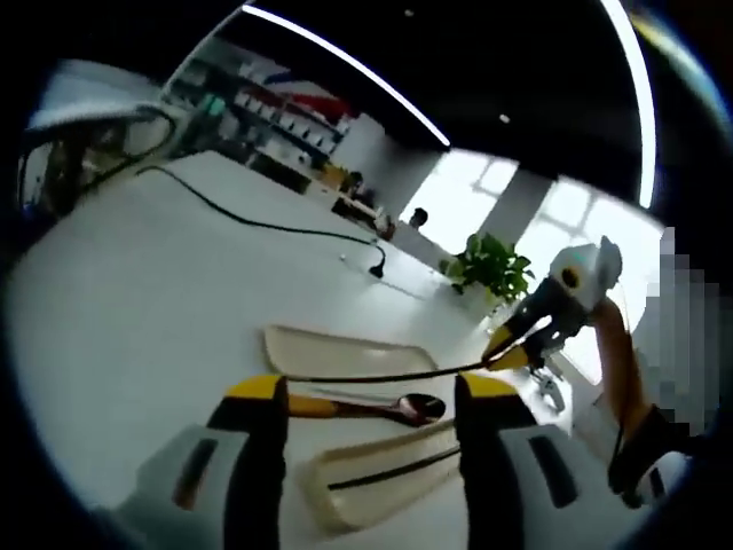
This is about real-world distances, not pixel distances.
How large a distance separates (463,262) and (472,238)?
16.1 cm

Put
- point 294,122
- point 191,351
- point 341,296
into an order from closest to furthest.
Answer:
1. point 191,351
2. point 341,296
3. point 294,122

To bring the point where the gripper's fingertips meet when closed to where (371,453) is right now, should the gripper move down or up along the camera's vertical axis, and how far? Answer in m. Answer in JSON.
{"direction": "down", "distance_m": 0.081}

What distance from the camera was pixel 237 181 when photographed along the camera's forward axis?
1.732 feet

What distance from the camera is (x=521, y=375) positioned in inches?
23.41

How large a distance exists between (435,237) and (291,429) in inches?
138.50

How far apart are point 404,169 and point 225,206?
480.2cm

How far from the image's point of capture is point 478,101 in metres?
2.218

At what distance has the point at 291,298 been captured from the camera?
0.259 metres

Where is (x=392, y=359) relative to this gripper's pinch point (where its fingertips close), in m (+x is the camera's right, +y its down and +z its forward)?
(0.023, 0.057, 0.151)

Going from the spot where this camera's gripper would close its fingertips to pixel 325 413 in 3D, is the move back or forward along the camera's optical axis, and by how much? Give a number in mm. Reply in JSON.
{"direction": "forward", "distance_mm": 20}

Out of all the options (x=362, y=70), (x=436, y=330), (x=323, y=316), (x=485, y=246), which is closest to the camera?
(x=323, y=316)

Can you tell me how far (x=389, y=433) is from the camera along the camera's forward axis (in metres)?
0.164

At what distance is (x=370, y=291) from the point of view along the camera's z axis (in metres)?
0.446

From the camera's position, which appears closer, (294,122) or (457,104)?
(457,104)

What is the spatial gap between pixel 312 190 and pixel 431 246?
1.610m

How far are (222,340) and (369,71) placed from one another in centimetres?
369.5

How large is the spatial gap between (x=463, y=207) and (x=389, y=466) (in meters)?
3.534

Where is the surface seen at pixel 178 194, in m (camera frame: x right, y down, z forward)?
(-0.307, -0.119, 0.264)

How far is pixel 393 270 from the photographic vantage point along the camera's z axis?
721mm

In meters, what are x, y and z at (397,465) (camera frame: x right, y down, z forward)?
(0.017, 0.145, 0.134)

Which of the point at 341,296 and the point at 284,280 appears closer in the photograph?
the point at 284,280

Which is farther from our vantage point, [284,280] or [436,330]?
[436,330]

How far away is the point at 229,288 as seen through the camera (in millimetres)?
199

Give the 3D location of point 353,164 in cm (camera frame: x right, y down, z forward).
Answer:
(-45.3, -219.5, 460.9)

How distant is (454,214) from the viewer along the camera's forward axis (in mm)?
3345

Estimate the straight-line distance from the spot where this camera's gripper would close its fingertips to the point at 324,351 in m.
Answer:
0.105
